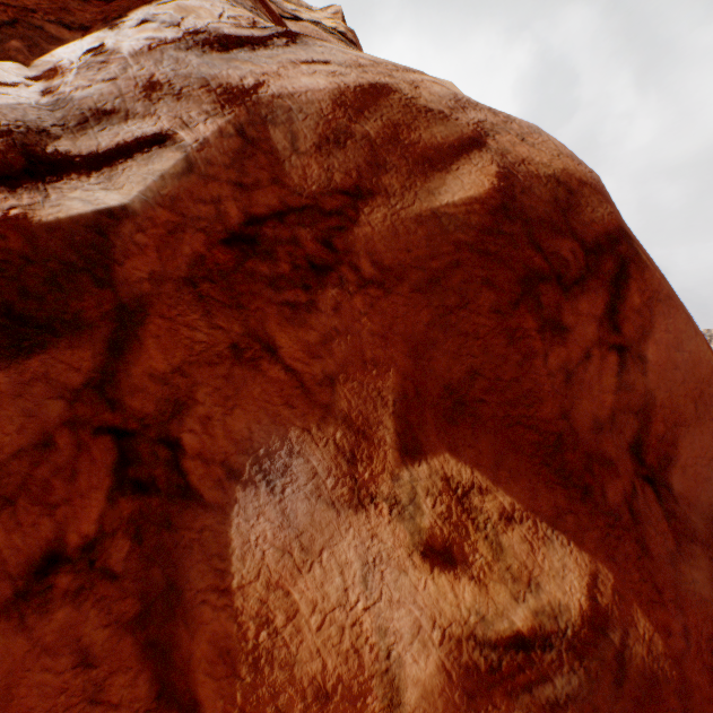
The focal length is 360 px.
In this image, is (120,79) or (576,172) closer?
(120,79)

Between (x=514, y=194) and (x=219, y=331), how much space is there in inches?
140

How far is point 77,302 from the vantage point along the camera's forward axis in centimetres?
276

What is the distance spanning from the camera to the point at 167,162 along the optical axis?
3.40m

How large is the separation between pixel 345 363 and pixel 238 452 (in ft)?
3.90

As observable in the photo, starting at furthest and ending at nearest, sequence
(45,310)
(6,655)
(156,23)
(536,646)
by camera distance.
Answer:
(156,23)
(536,646)
(45,310)
(6,655)

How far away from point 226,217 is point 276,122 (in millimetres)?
1377

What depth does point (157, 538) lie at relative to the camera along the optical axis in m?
2.46

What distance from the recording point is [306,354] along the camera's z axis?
3288 millimetres

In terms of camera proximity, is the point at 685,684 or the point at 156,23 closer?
the point at 685,684

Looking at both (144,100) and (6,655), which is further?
(144,100)

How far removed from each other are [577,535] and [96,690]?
149 inches

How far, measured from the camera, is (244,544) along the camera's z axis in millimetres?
2580

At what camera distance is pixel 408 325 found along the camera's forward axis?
3.62m

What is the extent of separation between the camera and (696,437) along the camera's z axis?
4.43m

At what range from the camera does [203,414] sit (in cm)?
286

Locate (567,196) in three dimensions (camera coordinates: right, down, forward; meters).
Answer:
(2.56, -1.94, 4.37)

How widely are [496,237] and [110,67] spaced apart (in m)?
4.69

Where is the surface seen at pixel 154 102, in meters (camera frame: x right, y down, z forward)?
(-2.15, -2.70, 3.84)

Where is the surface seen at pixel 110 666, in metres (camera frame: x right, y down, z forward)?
(-1.43, 1.80, 2.12)

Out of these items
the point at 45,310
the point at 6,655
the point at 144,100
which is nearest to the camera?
the point at 6,655

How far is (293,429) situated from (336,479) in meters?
0.54

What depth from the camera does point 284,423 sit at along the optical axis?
3017 mm
